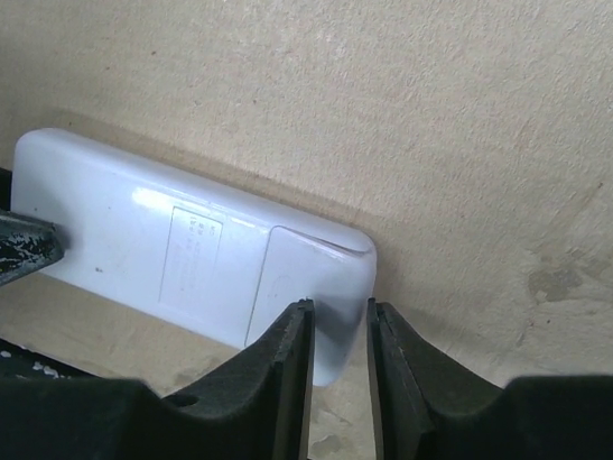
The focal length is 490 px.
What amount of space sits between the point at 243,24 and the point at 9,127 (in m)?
0.11

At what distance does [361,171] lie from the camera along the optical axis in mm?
161

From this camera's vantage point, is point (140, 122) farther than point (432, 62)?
Yes

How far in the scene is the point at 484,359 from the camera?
0.17 meters

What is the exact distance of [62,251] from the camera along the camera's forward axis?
177mm

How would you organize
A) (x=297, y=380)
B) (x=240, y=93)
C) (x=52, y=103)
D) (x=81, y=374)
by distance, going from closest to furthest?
(x=297, y=380) → (x=240, y=93) → (x=52, y=103) → (x=81, y=374)

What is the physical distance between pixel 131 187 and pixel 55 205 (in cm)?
3.3

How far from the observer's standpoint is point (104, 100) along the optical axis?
0.603 ft

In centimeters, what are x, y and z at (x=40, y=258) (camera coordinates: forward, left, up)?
(17.2, 8.9, -1.0)

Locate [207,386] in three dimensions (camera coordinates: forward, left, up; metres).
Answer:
(0.086, 0.017, -0.027)

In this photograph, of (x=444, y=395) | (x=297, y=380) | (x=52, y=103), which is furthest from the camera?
(x=52, y=103)

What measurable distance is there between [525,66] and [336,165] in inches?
2.56

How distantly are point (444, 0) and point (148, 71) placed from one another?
0.10 m

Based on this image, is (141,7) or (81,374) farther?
(81,374)

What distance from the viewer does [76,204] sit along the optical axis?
0.17m

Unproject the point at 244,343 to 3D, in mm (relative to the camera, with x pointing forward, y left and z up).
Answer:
(169, 21, -39)

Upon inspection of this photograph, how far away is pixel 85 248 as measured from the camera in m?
0.18

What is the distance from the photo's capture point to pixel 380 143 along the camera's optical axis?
15.6 centimetres

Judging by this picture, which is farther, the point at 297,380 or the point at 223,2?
the point at 223,2

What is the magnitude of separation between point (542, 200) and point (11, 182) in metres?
0.18

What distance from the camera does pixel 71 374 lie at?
227 mm

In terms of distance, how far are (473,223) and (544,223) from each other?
2.2 centimetres

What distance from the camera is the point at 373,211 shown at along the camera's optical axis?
0.535 ft
